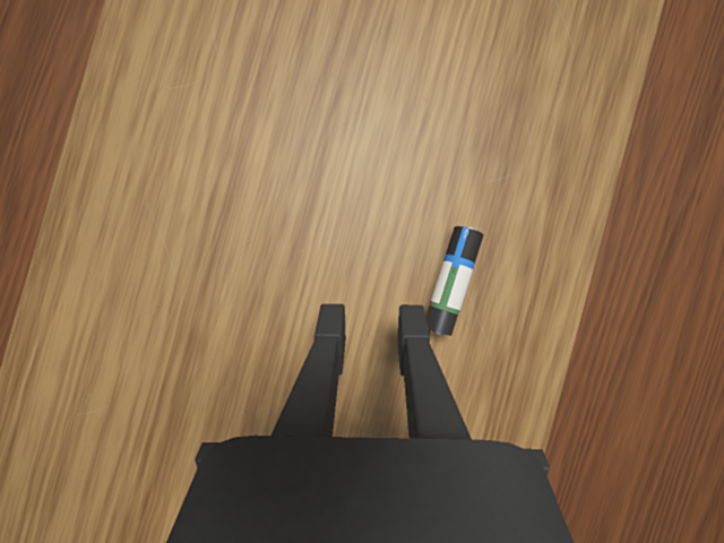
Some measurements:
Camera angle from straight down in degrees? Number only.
4

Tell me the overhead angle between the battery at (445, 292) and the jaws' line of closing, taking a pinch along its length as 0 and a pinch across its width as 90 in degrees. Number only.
73

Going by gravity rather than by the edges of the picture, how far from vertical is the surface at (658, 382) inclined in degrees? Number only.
90

